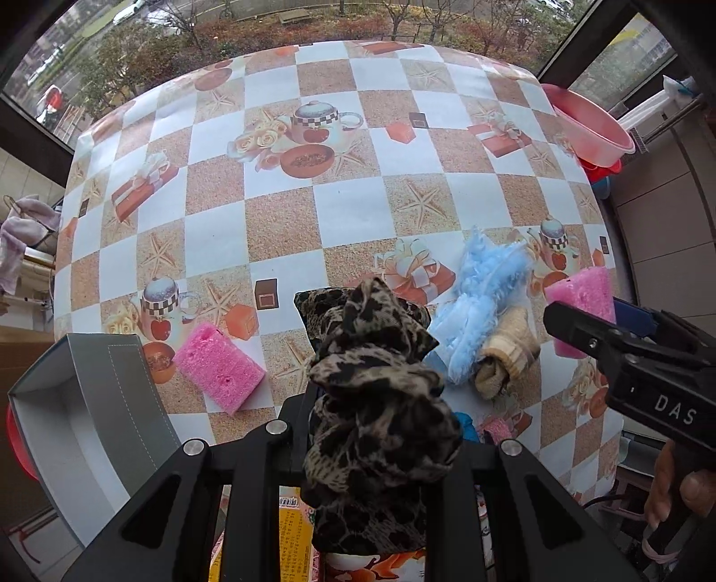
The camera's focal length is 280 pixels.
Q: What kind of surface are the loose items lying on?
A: A table with a checkered, printed tablecloth
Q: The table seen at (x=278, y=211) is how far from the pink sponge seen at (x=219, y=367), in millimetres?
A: 143 millimetres.
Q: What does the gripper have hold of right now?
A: It is holding a bunched-up piece of animal-print fabric.
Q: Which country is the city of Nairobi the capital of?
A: Nairobi is the capital of Kenya.
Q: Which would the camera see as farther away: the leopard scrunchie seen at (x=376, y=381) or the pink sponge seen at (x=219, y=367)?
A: The pink sponge.
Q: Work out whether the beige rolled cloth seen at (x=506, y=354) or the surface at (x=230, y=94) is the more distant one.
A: The surface at (x=230, y=94).
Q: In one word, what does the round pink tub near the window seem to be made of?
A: Plastic
